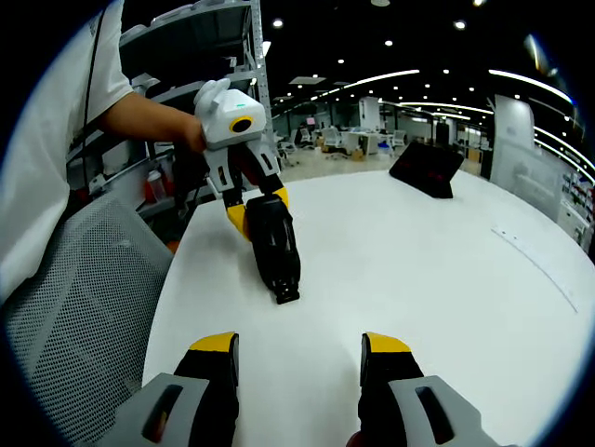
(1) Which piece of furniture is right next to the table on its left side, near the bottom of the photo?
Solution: A chair
(2) how far is point x=391, y=134 from the spot at x=273, y=245 in real life
Answer in inches.
Solution: Best guess: 209.1 inches.
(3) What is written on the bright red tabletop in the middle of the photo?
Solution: The tabletop is white, with no visible writing.
(4) Camera-to-spot at x=273, y=245 range (inches)?
Solution: It's 7.3 inches away.
(5) Measure the straight-line distance from point x=410, y=210 to point x=237, y=125. Answer in inches.
Solution: Roughly 12.9 inches in a straight line.
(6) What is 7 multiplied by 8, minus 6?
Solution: 50
(7) Nearer to camera: point x=391, y=134, or point x=410, y=210?
Solution: point x=410, y=210
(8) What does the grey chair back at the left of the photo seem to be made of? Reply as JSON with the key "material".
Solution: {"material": "mesh"}
